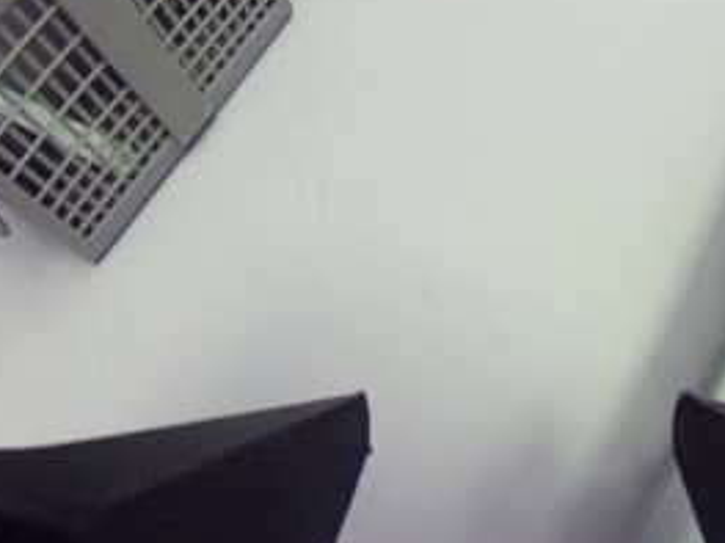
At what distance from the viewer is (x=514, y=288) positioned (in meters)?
0.183

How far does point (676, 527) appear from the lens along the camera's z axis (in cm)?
11.2

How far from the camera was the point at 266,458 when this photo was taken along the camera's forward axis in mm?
79

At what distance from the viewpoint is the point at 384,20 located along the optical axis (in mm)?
249

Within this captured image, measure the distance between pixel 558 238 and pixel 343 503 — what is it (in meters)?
0.115

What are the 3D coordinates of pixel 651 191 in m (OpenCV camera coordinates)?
(0.090, -0.025, 0.179)

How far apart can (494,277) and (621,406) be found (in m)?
0.055

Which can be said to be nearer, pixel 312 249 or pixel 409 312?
pixel 409 312

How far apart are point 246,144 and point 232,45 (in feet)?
0.140

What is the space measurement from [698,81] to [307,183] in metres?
0.145

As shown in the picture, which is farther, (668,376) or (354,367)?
(354,367)

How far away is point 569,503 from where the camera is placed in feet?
0.506

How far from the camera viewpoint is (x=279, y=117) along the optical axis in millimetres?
245

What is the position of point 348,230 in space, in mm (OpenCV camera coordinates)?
(-5, -14, 212)

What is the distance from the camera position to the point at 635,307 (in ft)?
0.551

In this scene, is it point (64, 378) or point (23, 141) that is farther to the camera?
point (64, 378)

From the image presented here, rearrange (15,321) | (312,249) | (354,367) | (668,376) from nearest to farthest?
(668,376)
(354,367)
(312,249)
(15,321)

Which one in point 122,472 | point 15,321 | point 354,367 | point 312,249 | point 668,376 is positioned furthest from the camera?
point 15,321

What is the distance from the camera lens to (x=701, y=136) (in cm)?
18.0

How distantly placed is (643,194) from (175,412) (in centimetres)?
17.3

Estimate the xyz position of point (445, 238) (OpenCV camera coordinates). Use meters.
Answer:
(0.026, -0.011, 0.198)

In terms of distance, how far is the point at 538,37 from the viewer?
0.717 ft

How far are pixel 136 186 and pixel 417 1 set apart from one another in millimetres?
138
